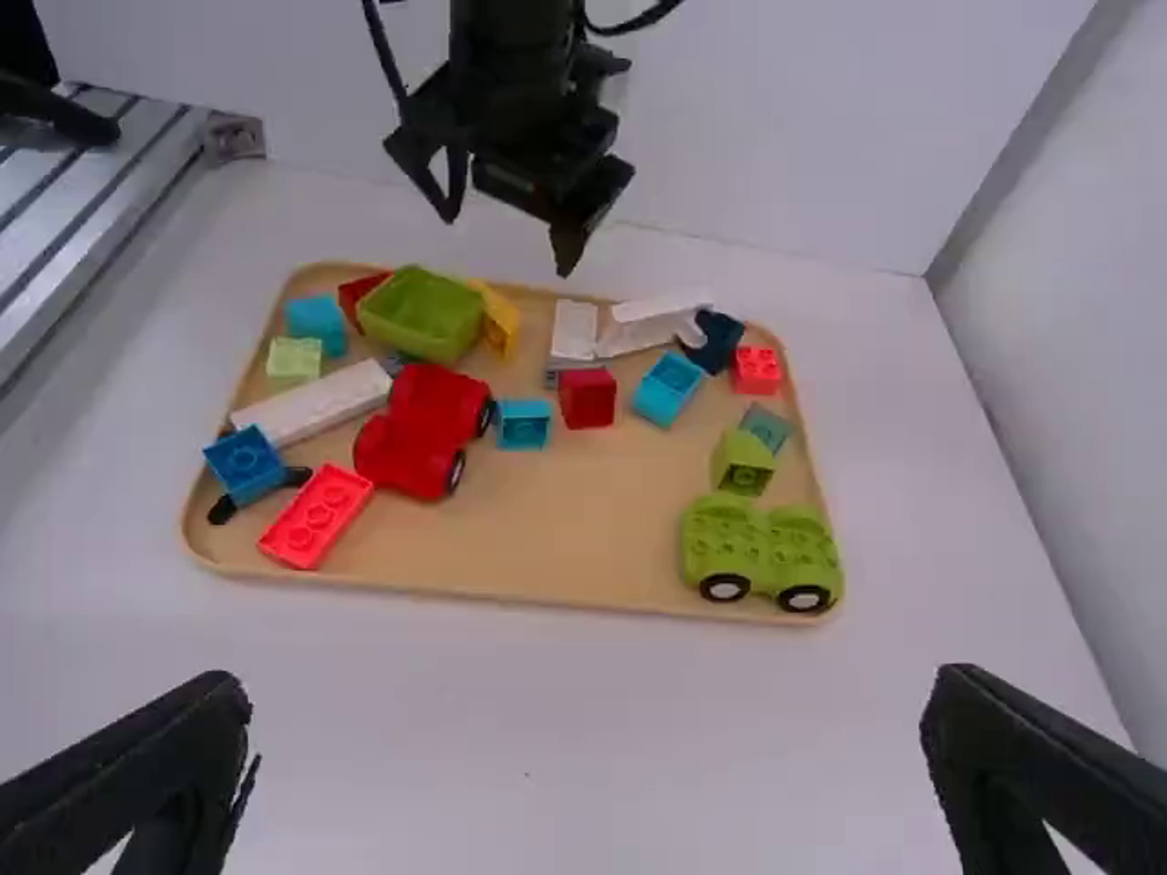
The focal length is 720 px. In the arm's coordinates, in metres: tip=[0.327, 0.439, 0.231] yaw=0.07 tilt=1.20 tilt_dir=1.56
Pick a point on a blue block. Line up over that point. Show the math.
Blue block: pixel (245, 463)
Going straight down, the gripper lands: below the picture
Offset right in the picture ≈ -0.147 m
Offset up in the picture ≈ 0.219 m
Picture right, in the arm's axes = (cos(yaw), sin(yaw)) = (cos(0.07), sin(0.07)) = (0.998, 0.070)
Picture up, in the arm's axes = (-sin(yaw), cos(yaw)) = (-0.070, 0.998)
Move = offset right · picture right + offset up · picture up = -0.147 · (0.998, 0.070) + 0.219 · (-0.070, 0.998) = (-0.162, 0.208) m
Goal = tip + move = (0.327, 0.439) + (-0.162, 0.208) = (0.165, 0.647) m
Length of the move = √((-0.162)² + 0.208²) = 0.264 m
Lined up already (within 0.02 m)? 0.264 ≥ 0.02, so no
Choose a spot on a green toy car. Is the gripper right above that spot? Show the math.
Green toy car: pixel (775, 555)
Going straight down, the gripper lands: below the picture
Offset right in the picture ≈ 0.156 m
Offset up in the picture ≈ 0.196 m
Picture right, in the arm's axes = (cos(yaw), sin(yaw)) = (cos(0.07), sin(0.07)) = (0.998, 0.070)
Picture up, in the arm's axes = (-sin(yaw), cos(yaw)) = (-0.070, 0.998)
Move = offset right · picture right + offset up · picture up = 0.156 · (0.998, 0.070) + 0.196 · (-0.070, 0.998) = (0.142, 0.207) m
Goal = tip + move = (0.327, 0.439) + (0.142, 0.207) = (0.469, 0.646) m
Length of the move = √(0.142² + 0.207²) = 0.251 m
Lined up (within 0.02 m)? 0.251 ≥ 0.02, so no
